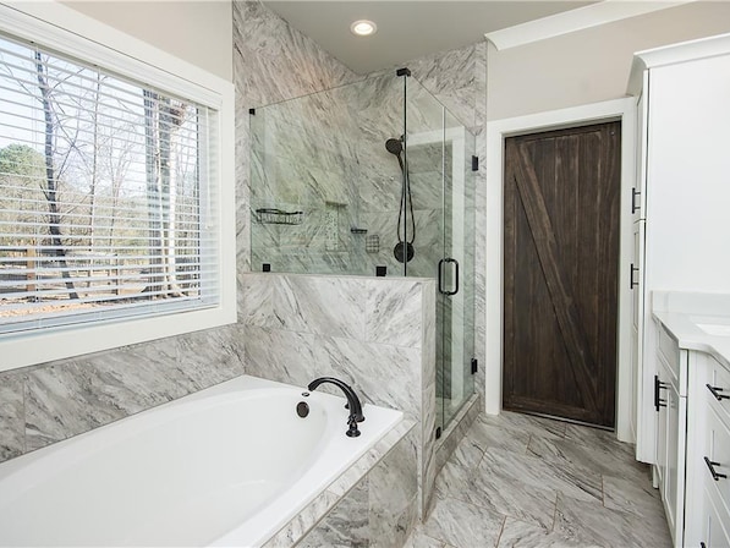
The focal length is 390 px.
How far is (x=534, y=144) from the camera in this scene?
2.92m

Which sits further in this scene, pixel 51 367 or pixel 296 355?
pixel 296 355

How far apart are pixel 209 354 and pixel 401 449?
3.72 ft

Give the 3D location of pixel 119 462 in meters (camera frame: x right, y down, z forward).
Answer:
(-0.94, 0.73, 1.51)

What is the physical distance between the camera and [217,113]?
2168 millimetres

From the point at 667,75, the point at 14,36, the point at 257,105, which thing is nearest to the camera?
the point at 14,36

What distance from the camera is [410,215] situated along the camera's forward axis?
2.44 metres

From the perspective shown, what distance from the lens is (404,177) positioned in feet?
8.10

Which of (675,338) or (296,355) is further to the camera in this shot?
(296,355)

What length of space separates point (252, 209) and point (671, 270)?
7.56 feet

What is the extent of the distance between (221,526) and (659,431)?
1989 mm

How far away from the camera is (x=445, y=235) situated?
2.56 metres

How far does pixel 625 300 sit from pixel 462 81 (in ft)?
6.54

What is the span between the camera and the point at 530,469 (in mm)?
2236

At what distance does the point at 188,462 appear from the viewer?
1711mm

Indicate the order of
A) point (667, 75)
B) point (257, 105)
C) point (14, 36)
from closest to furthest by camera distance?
1. point (14, 36)
2. point (667, 75)
3. point (257, 105)

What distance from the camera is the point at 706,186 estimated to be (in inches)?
73.7

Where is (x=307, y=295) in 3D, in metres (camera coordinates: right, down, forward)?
(-0.30, 0.11, 2.07)

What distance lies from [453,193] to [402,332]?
1.28m

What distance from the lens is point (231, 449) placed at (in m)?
1.84

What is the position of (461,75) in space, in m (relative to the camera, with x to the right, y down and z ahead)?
(0.76, -1.56, 3.06)

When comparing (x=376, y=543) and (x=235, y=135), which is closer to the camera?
(x=376, y=543)

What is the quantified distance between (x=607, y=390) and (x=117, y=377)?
9.92 feet
